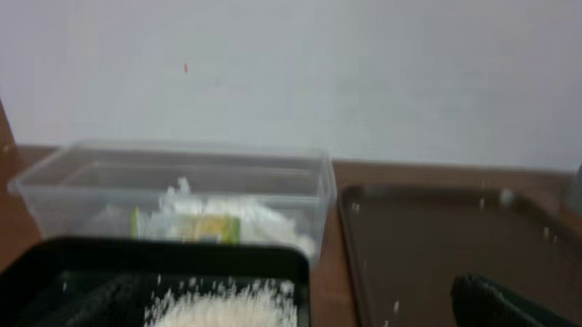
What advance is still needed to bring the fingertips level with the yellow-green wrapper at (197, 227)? Roughly 216 millimetres
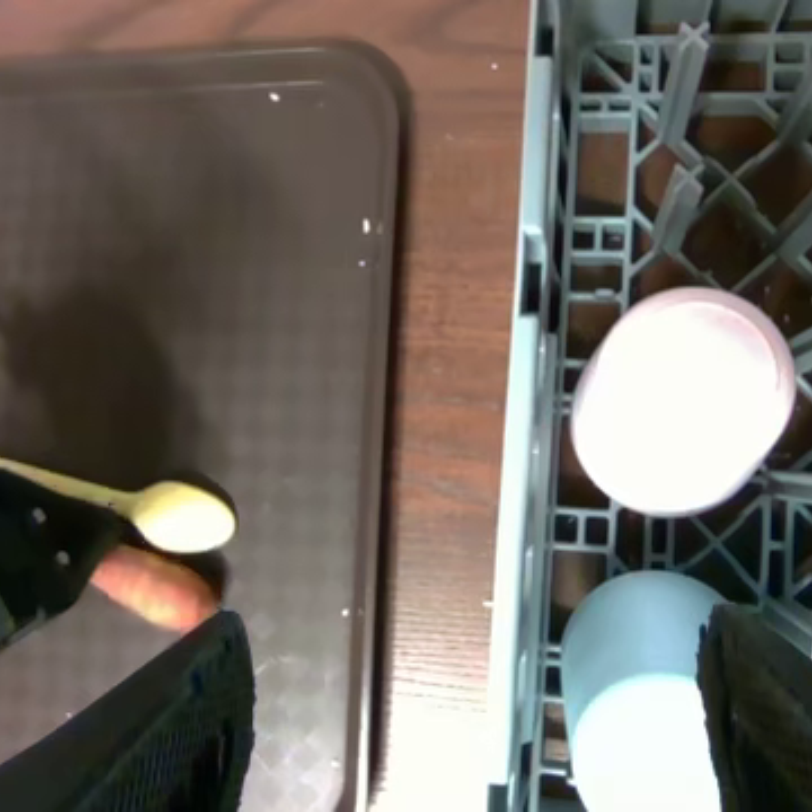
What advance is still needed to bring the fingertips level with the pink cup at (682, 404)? Roughly 120 millimetres
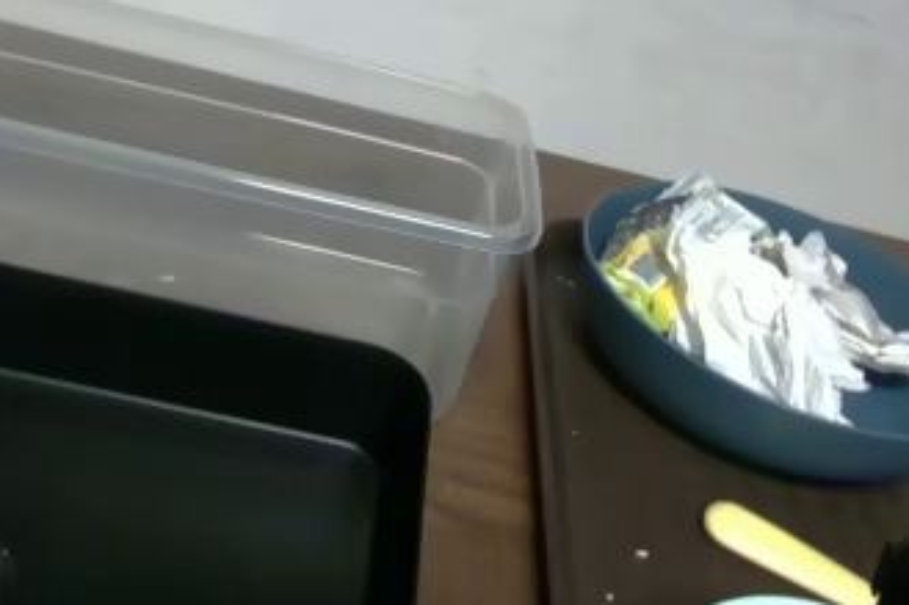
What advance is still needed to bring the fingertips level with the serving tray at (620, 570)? Roughly 168 millimetres
